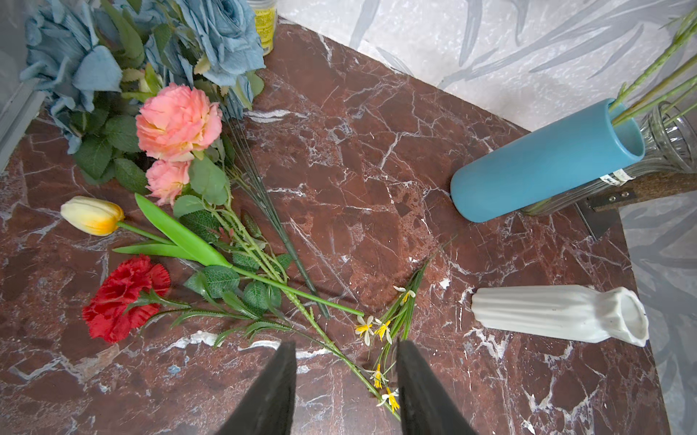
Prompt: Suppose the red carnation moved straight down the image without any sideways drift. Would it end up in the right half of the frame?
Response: no

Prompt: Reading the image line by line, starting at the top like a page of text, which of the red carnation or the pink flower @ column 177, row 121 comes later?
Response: the red carnation

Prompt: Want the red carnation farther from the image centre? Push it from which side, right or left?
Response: right

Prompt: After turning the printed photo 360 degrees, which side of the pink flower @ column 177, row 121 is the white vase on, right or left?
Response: right

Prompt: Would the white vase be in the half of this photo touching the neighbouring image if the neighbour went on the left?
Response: no

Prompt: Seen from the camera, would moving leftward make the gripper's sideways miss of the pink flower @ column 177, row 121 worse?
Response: no

